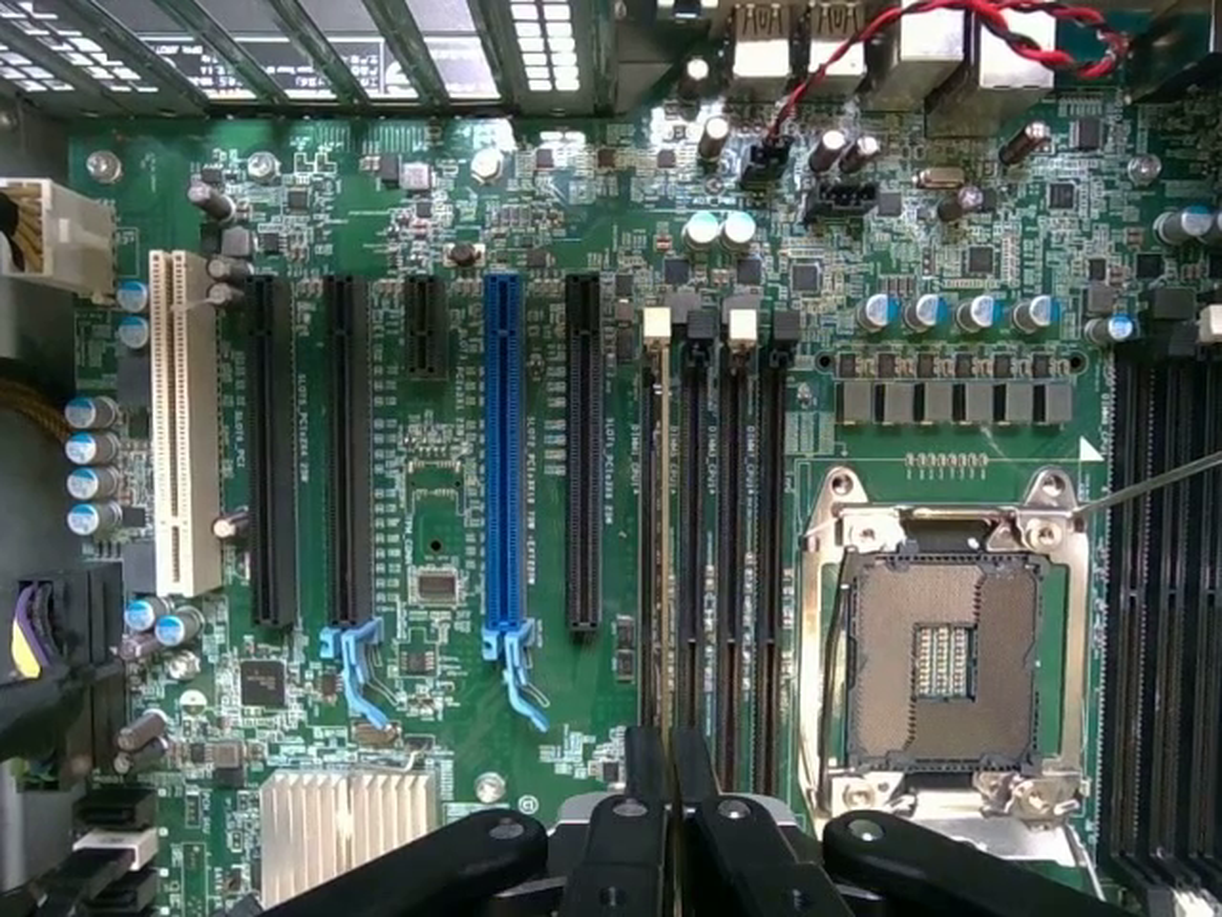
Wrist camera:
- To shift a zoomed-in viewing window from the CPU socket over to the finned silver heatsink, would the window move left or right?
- left
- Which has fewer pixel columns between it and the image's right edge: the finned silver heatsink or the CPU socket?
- the CPU socket
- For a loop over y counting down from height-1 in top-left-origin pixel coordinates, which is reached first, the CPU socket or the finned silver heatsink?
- the finned silver heatsink
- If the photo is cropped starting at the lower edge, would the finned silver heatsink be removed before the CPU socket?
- yes
